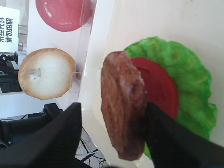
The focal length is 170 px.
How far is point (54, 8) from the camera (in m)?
0.247
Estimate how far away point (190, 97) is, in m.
0.134
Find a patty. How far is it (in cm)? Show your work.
Location: (122, 105)
Edges: (124, 51), (124, 159)
Apparent size = 159 - 51 = 108 px
Physical size ≈ 7.9 cm
Depth = focal length · physical size / apparent size = 170 · 7.9 / 108 = 12.4 cm
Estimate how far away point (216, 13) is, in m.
0.136
